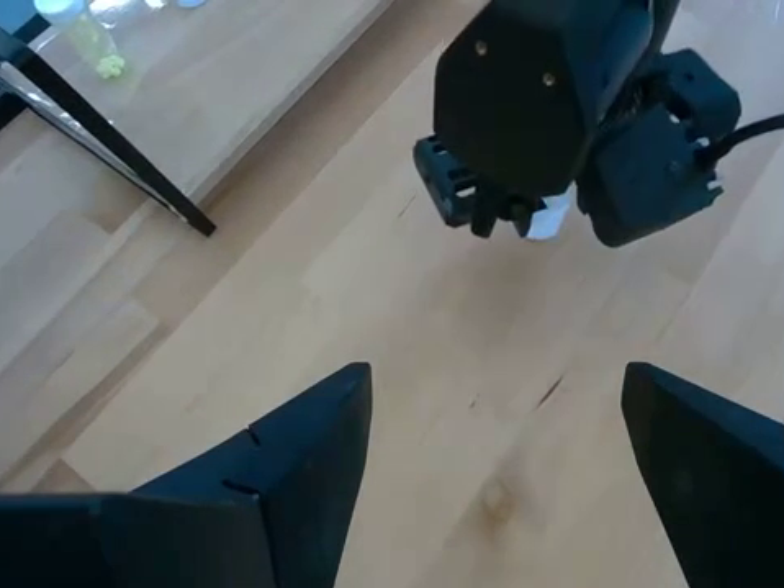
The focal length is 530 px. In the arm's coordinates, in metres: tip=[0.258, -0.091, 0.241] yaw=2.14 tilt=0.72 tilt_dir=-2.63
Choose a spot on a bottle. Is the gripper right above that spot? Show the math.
Bottle: pixel (76, 30)
Where the gripper would land: (443, 469)
Gap right in the image ≈ -0.251 m
Gap up in the image ≈ 0.274 m
Image right, in the arm's axes = (cos(yaw), sin(yaw)) = (cos(2.14), sin(2.14)) = (-0.539, 0.842)
Image up, in the arm's axes = (-sin(yaw), cos(yaw)) = (-0.842, -0.539)
Move = gap right × image right + gap up × image up = -0.251 × (-0.539, 0.842) + 0.274 × (-0.842, -0.539) = (-0.095, -0.359) m
New position = tip + move = (0.258, -0.091) + (-0.095, -0.359) = (0.163, -0.450) m
Distance to move = √((-0.095)² + (-0.359)²) = 0.371 m
Lined up (within 0.02 m)? 0.371 ≥ 0.02, so no
